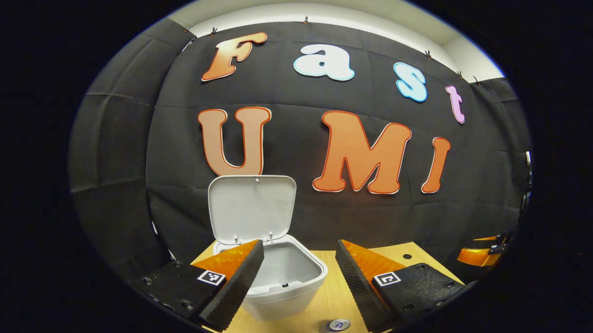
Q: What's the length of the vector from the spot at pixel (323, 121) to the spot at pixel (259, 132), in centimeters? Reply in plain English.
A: Best guess: 21.7 centimetres.
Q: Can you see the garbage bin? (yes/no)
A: Yes
